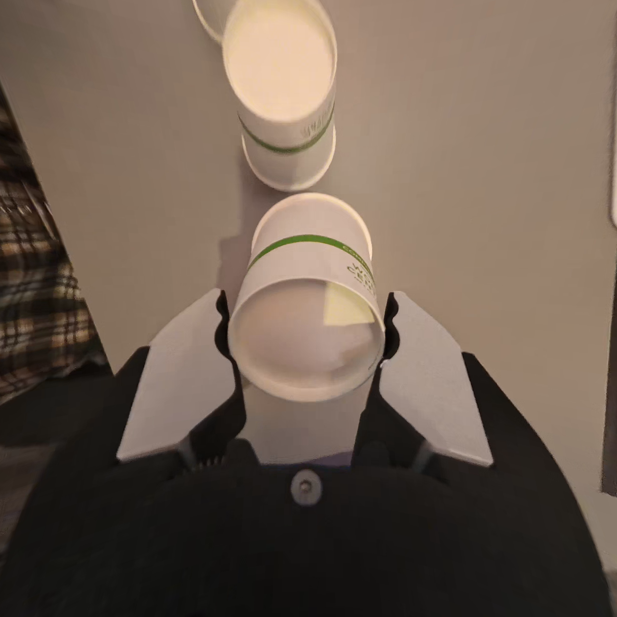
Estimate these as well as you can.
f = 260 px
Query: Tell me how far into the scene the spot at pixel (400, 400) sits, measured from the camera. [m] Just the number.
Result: 0.071
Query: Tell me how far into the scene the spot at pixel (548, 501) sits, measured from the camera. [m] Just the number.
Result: 0.051
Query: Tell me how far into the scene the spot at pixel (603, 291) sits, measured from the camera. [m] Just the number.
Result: 0.292
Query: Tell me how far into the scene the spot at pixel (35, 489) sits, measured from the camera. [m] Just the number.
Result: 0.052
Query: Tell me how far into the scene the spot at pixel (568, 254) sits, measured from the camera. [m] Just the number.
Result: 0.282
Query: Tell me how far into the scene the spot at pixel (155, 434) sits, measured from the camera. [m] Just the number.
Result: 0.061
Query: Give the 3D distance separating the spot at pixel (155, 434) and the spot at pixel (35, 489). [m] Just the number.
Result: 0.022
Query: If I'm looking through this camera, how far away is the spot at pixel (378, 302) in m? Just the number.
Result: 0.288
